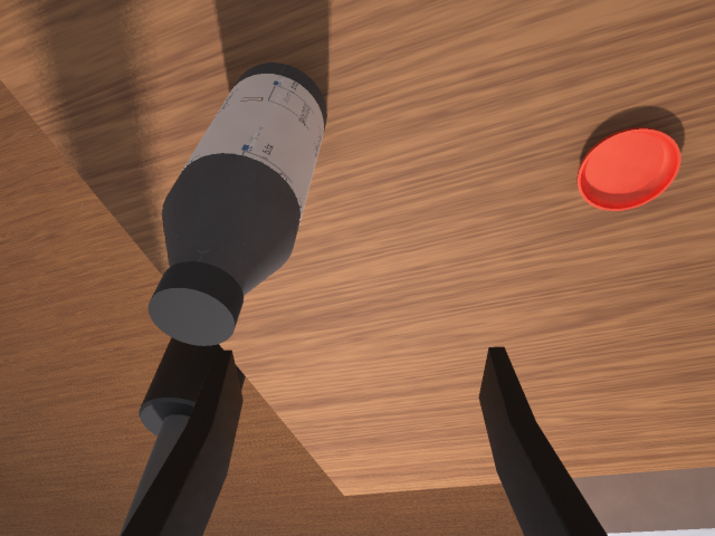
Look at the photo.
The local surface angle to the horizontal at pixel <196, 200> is 65°.
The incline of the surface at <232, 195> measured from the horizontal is 65°.
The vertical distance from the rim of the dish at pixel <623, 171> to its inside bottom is 7 mm.
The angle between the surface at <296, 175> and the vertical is 0°.
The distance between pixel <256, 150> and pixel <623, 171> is 216 mm.
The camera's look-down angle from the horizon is 47°.
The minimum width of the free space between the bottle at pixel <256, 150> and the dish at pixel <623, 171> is 147 mm.
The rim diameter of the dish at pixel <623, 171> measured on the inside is 51 mm.
